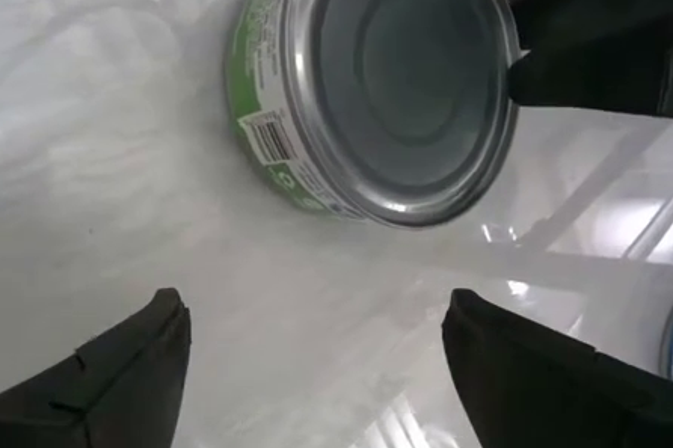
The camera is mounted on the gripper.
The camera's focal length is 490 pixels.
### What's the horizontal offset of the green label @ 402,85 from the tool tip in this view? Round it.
1 in right

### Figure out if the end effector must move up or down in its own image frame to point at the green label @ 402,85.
Up

